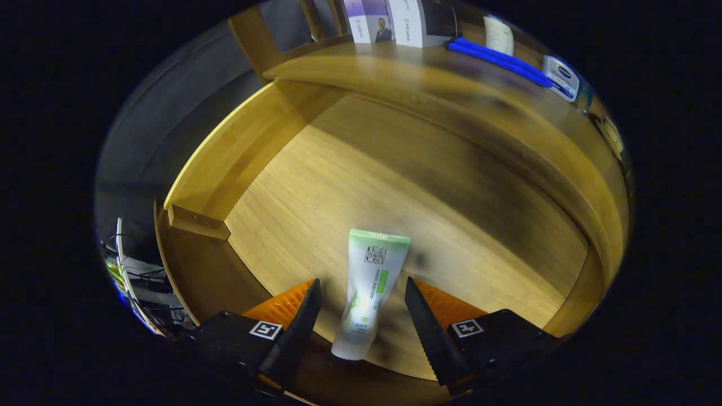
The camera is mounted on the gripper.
How far from the camera would you say the desk at <406, 74> is in mm? -> ~87 millimeters
How far from the camera would you say the pulled-out drawer at <395, 185> is in mm? -> ~180 millimeters
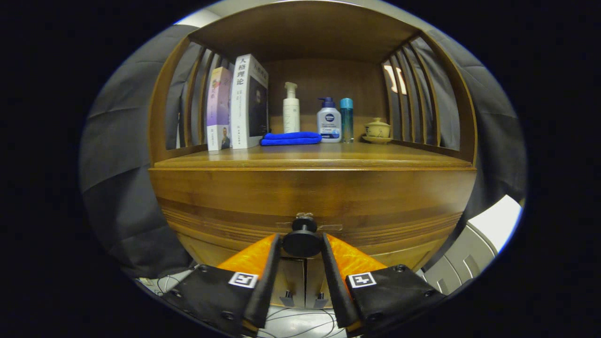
How far from the camera would you say the white-and-blue pump bottle at <329, 120> is in mm? -> ~360 millimeters
How far from the camera would you say point <193, 197> is in mm? -> ~174 millimeters
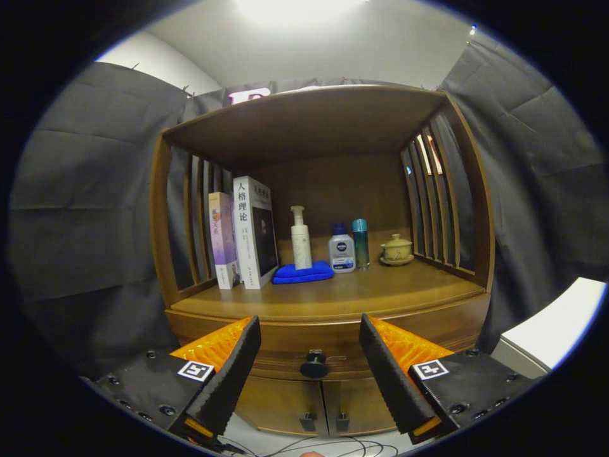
How far from the camera would you say the pump bottle at <300, 240> is in mm? -> ~511 millimeters
How far from the camera would you say the drawer knob at <314, 364> is in mm? -> ~207 millimeters
